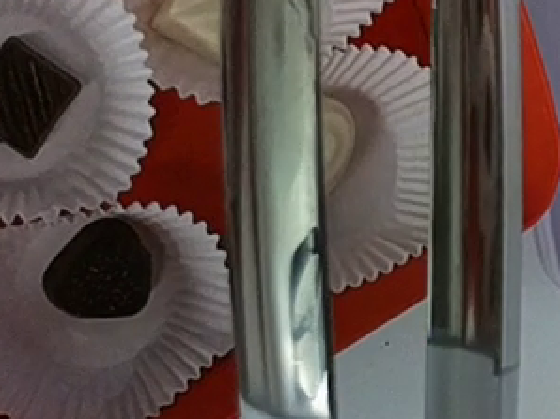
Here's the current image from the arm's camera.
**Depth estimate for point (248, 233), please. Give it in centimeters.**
Its depth is about 4.8 centimeters.

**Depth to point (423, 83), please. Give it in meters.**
Around 0.193 meters.

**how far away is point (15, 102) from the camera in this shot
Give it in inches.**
6.4 inches.

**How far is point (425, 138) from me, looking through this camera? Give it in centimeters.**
Roughly 20.3 centimeters from the viewpoint.

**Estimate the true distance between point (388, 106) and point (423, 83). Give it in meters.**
Best guess: 0.013 meters.

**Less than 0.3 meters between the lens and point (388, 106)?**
yep

